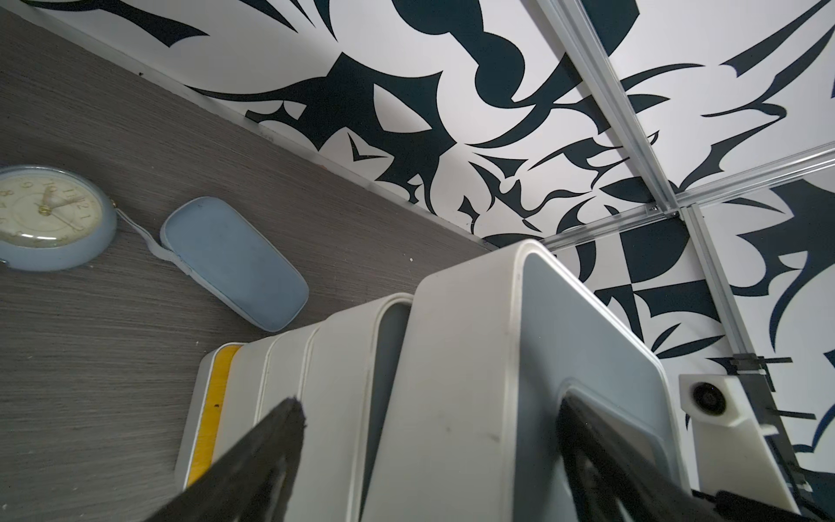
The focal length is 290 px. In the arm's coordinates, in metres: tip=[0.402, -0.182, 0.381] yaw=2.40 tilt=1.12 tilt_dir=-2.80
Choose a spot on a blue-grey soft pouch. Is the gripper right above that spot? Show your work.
Blue-grey soft pouch: at (230, 262)
Spot straight below the gripper: (425, 416)
Gap right in the picture ≈ -0.019 m
Gap up in the picture ≈ 0.147 m
Picture right, in the arm's axes = (cos(yaw), sin(yaw)) = (cos(2.40), sin(2.40)) = (-0.737, 0.675)
Picture up, in the arm's axes = (-sin(yaw), cos(yaw)) = (-0.675, -0.737)
Move = gap right × picture right + gap up × picture up = -0.019 × (-0.737, 0.675) + 0.147 × (-0.675, -0.737) = (-0.085, -0.121) m
Goal = tip + move = (0.402, -0.182) + (-0.085, -0.121) = (0.317, -0.303) m
Distance to move = √((-0.085)² + (-0.121)²) = 0.148 m
Lined up (within 0.02 m)? 0.148 ≥ 0.02, so no
